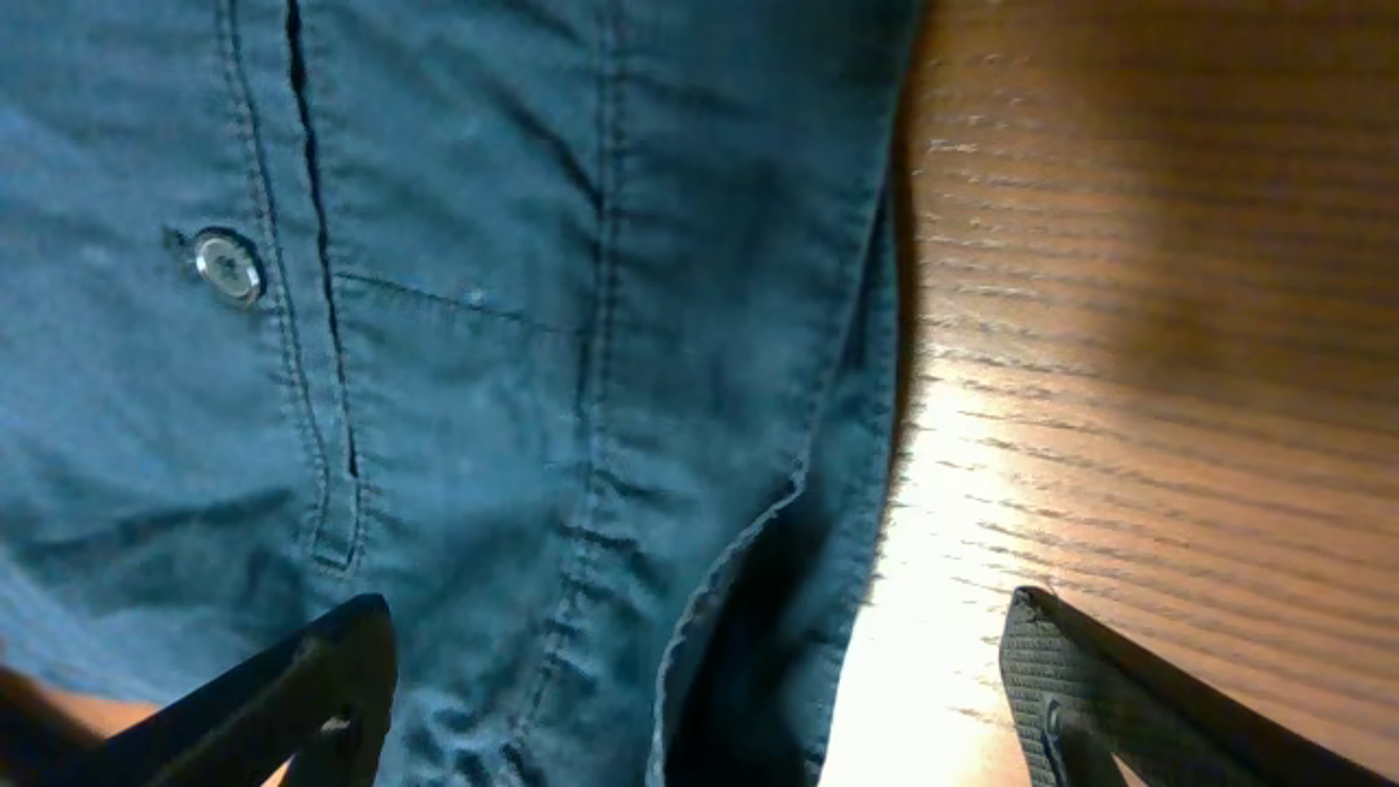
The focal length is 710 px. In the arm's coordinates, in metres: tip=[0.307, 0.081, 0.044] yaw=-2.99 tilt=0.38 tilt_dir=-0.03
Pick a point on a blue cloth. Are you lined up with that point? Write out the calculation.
Blue cloth: pixel (527, 423)
Where the gripper would land: (783, 494)
Offset right in the image ≈ -0.052 m
Offset up in the image ≈ 0.009 m
Image right, in the arm's axes = (cos(yaw), sin(yaw)) = (cos(-2.99), sin(-2.99)) = (-0.989, -0.151)
Image up, in the arm's axes = (-sin(yaw), cos(yaw)) = (0.151, -0.989)
Move = offset right * image right + offset up * image up = -0.052 * (-0.989, -0.151) + 0.009 * (0.151, -0.989) = (0.053, -0.001) m
Target = tip + move = (0.307, 0.081) + (0.053, -0.001) = (0.360, 0.080) m
Length of the move = sqrt(0.053^2 + (-0.001)^2) = 0.053 m
Lined up (within 0.02 m)? 0.053 >= 0.02, so no
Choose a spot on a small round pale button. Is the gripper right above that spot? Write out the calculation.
Small round pale button: pixel (226, 263)
Where the gripper would land: (783, 494)
Offset right in the image ≈ -0.125 m
Offset up in the image ≈ 0.037 m
Image right, in the arm's axes = (cos(yaw), sin(yaw)) = (cos(-2.99), sin(-2.99)) = (-0.989, -0.151)
Image up, in the arm's axes = (-sin(yaw), cos(yaw)) = (0.151, -0.989)
Move = offset right * image right + offset up * image up = -0.125 * (-0.989, -0.151) + 0.037 * (0.151, -0.989) = (0.129, -0.018) m
Target = tip + move = (0.307, 0.081) + (0.129, -0.018) = (0.436, 0.063) m
Length of the move = sqrt(0.129^2 + (-0.018)^2) = 0.130 m
Lined up (within 0.02 m)? 0.130 >= 0.02, so no
